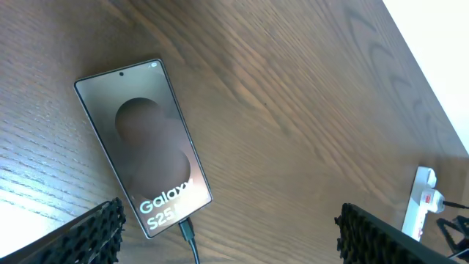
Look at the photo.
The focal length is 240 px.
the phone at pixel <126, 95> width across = 3.1 inches
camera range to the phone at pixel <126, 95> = 8.4 inches
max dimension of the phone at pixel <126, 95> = 6.3 inches
